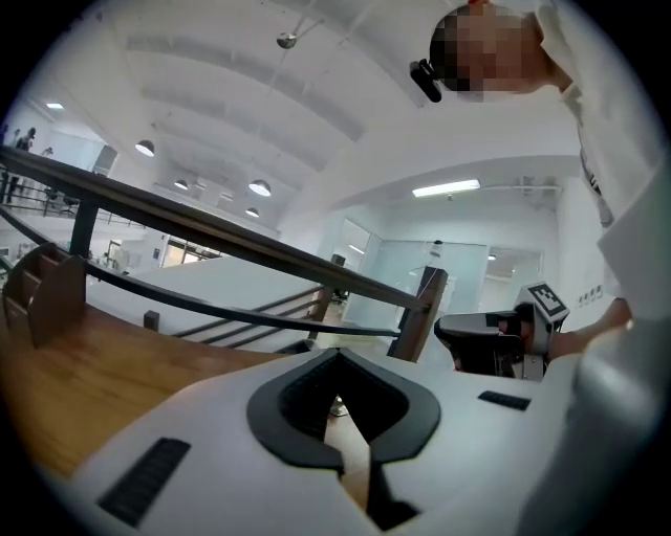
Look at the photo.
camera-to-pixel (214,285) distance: 1.57 meters
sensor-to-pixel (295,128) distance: 2.58 meters
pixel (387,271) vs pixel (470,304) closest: pixel (470,304)
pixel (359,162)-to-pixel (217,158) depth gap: 1.41 meters
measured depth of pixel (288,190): 5.10 meters
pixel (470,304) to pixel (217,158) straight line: 7.54 meters
